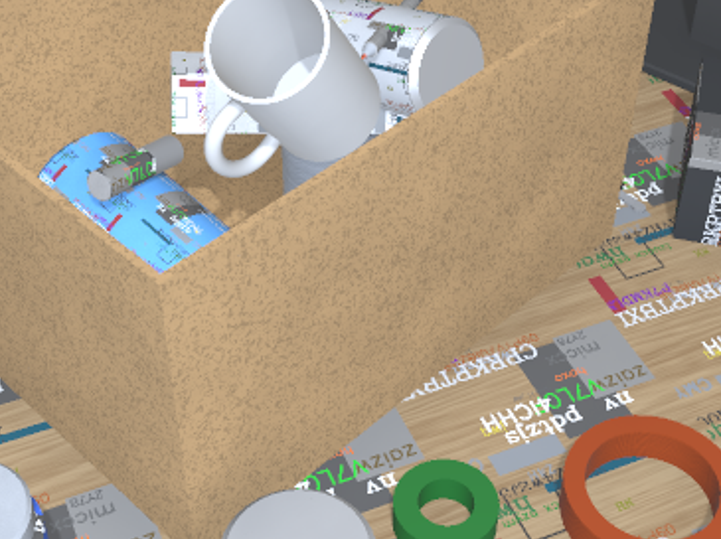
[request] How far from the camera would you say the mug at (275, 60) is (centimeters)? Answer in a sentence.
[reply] The distance from the camera to the mug at (275, 60) is 80.1 centimetres.
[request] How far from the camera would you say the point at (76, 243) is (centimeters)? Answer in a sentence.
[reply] The distance from the camera to the point at (76, 243) is 64.4 centimetres.
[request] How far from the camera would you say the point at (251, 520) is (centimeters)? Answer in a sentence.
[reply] The distance from the camera to the point at (251, 520) is 73.1 centimetres.
